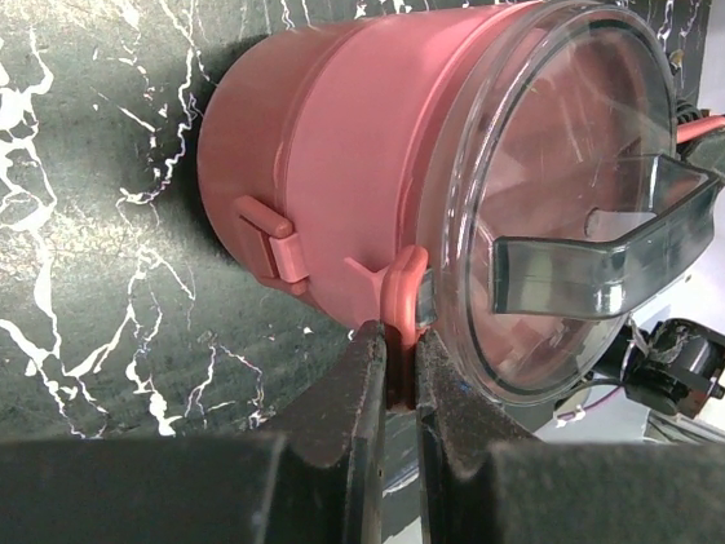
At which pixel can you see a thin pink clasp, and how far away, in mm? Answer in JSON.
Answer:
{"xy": [403, 301], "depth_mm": 129}

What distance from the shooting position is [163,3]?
0.261 metres

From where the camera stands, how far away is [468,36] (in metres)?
0.166

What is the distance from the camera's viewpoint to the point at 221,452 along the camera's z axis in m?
0.034

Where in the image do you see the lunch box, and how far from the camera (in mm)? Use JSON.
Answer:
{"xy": [343, 166], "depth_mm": 184}

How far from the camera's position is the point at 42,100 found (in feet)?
0.794

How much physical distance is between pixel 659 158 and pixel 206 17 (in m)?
0.218

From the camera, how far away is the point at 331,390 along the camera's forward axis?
98 millimetres

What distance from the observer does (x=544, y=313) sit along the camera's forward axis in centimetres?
17.4

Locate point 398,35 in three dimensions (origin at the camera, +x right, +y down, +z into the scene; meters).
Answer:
(0.013, -0.082, 0.191)

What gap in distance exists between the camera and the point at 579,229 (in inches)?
8.23

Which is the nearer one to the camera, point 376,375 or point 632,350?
point 376,375

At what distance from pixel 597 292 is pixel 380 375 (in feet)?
0.297

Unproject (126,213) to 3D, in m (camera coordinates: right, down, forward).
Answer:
(-0.112, -0.028, 0.275)

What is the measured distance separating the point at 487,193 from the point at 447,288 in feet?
0.122

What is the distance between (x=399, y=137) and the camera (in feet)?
0.540

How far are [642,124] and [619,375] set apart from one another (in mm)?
411

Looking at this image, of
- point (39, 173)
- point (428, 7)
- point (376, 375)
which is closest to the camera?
point (376, 375)

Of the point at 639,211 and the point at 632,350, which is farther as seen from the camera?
the point at 632,350
